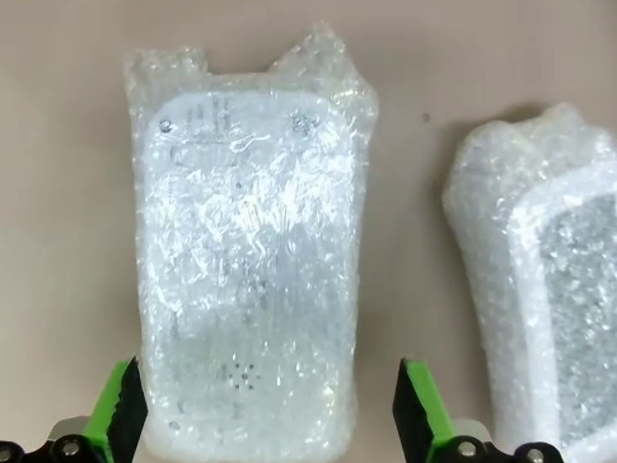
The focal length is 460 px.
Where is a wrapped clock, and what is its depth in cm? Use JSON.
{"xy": [248, 267], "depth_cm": 15.2}
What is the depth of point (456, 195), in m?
0.17
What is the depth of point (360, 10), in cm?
18.0
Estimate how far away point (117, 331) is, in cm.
22.0
